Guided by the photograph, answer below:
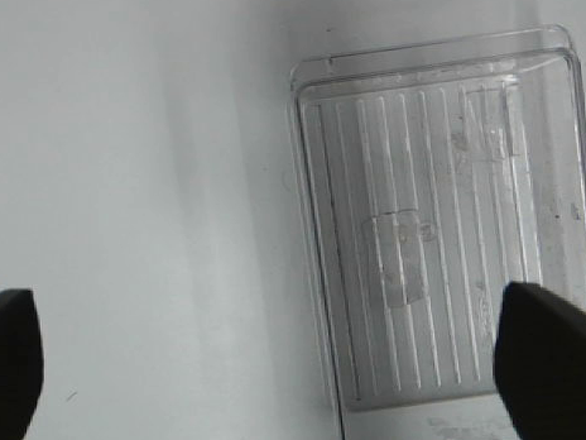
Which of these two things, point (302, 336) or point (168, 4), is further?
point (302, 336)

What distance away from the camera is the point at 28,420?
0.382 feet

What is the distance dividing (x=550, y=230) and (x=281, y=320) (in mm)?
155

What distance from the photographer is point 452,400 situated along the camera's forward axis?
36.0 centimetres

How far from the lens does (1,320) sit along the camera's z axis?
0.103m

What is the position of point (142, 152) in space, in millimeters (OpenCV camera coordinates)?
(-81, -36, 331)

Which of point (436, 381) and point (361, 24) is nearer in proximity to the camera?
point (361, 24)

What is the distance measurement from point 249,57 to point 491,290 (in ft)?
0.603

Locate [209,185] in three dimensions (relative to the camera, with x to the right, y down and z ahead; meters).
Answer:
(-0.046, -0.019, 0.336)

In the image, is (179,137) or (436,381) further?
(436,381)

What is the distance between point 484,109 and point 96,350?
0.248 m

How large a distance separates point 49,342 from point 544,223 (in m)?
0.277

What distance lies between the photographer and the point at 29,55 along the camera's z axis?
1.052 feet

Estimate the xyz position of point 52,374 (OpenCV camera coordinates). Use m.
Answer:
(-0.130, 0.083, 0.343)

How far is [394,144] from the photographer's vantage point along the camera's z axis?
34.0cm

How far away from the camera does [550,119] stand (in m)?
0.344

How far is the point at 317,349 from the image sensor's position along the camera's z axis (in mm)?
352

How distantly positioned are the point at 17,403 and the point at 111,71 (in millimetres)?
246

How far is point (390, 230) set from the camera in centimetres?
34.5

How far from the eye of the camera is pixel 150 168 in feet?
1.091

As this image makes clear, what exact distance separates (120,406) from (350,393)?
126mm
